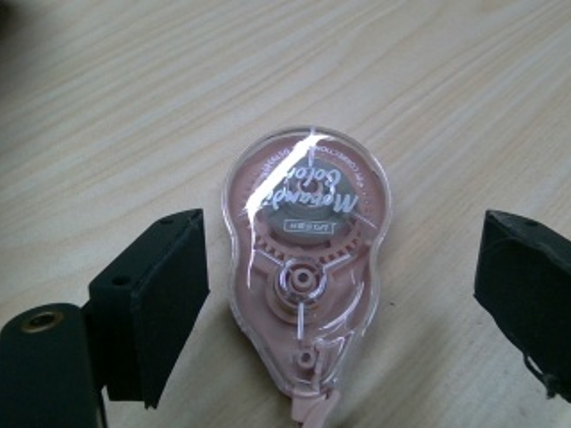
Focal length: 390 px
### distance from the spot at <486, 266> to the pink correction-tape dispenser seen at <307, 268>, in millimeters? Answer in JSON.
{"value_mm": 46}

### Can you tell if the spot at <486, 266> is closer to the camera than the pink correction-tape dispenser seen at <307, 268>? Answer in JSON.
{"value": true}

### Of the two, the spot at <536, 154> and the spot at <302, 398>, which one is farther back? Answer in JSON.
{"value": "spot at <536, 154>"}

